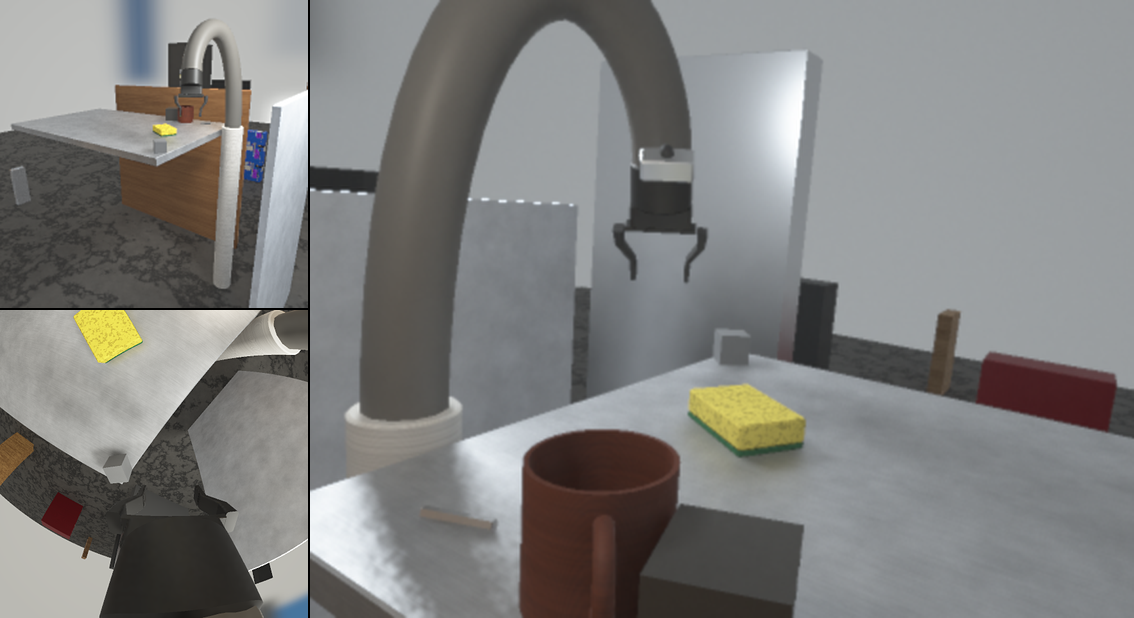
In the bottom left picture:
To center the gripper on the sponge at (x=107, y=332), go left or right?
left
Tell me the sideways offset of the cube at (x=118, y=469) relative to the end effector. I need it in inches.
left 3.6
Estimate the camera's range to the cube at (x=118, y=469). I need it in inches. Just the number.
10.0
